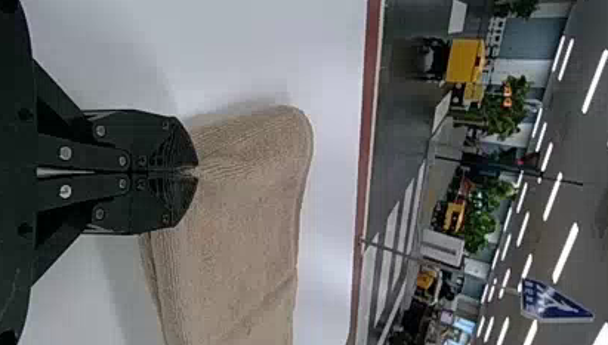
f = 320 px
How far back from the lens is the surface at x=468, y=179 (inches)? 524.4 inches.
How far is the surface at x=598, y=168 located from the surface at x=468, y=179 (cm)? 824.9 centimetres.
